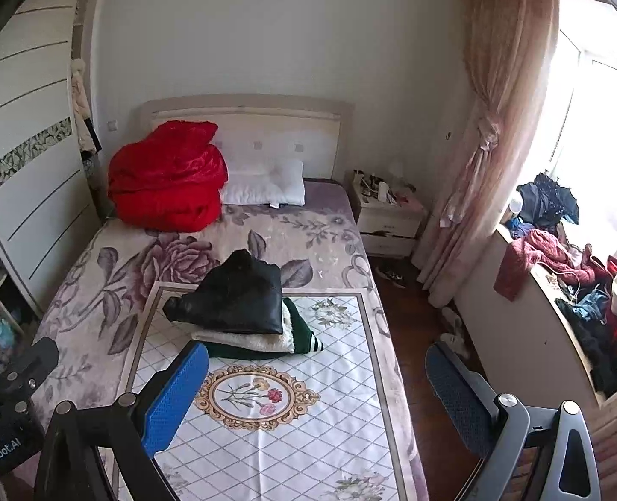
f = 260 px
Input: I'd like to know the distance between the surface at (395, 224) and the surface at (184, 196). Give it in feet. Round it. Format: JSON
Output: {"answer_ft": 5}
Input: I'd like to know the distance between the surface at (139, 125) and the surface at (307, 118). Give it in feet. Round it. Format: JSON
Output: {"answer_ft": 5}
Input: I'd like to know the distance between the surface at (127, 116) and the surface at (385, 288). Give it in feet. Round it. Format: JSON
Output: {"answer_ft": 9}
